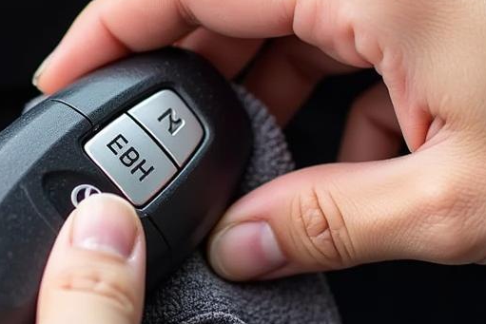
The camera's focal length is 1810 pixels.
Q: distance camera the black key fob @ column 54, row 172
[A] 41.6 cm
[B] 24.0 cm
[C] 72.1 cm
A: [A] 41.6 cm
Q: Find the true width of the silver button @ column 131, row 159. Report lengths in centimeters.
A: 1.4 cm.
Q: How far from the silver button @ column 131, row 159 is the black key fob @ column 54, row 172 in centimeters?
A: 2.2 cm.
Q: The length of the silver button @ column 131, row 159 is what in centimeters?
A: 2.0 cm.
